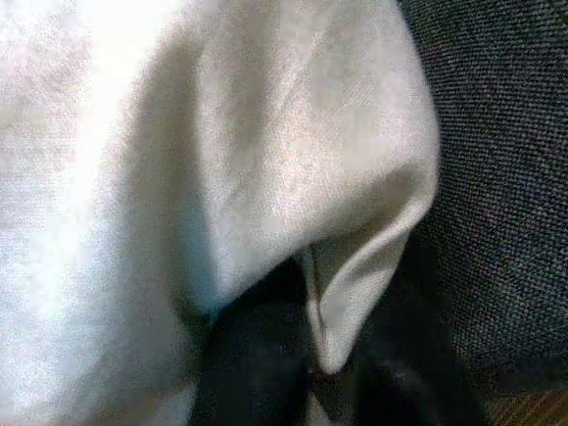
Looking through the camera, pixel column 112, row 213 is about 0.055 m away.
Measured in 3D, the distance from pixel column 326, row 289 to pixel column 30, row 365 is 0.047 m.
Pixel column 326, row 289 has a depth from the camera of 0.062 m.
From the lens, pixel column 319, row 332 is about 0.062 m away.
